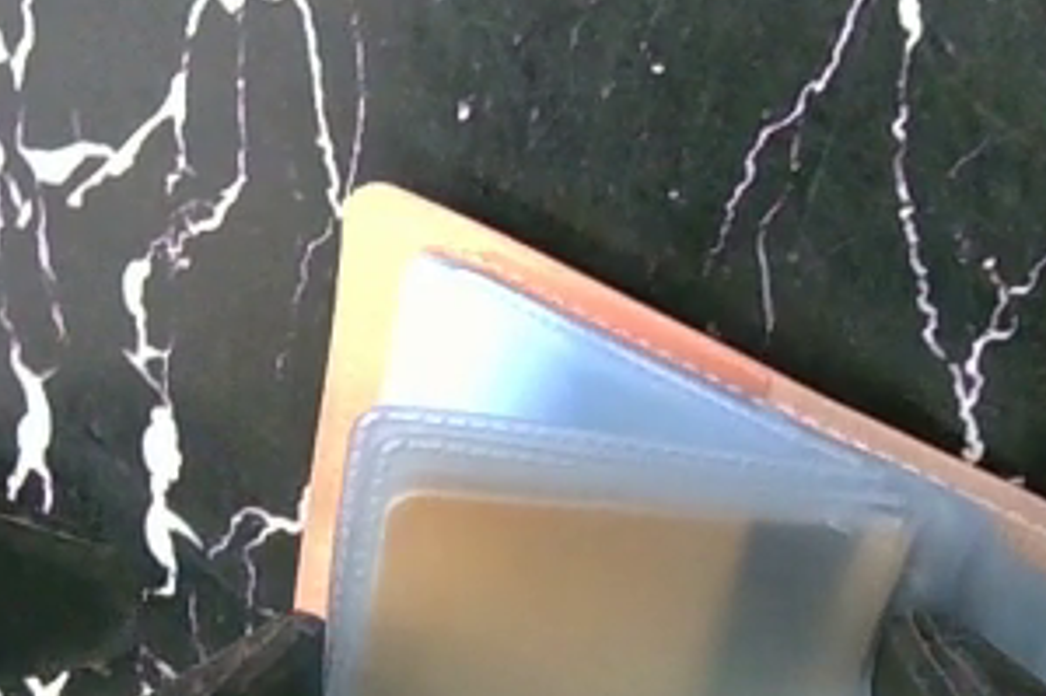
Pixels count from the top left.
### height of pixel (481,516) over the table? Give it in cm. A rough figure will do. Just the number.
4

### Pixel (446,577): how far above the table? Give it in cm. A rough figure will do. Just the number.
4

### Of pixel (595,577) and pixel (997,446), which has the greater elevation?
pixel (595,577)

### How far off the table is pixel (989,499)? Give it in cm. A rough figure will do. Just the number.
0

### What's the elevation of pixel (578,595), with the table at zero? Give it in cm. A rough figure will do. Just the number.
3

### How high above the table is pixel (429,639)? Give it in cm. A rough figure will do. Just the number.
4

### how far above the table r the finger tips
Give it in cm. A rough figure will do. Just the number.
2

